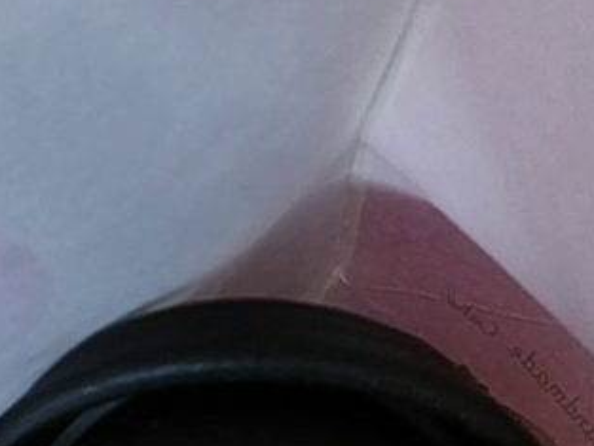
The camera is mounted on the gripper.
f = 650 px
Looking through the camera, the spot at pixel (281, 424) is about 3 in away.
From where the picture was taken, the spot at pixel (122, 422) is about 3 in away.
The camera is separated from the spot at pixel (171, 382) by 3 in.
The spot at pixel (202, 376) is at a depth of 3 in.
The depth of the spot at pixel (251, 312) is 3 in.
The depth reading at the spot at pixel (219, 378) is 3 in.
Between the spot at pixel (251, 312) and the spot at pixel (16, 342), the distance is 1 in.
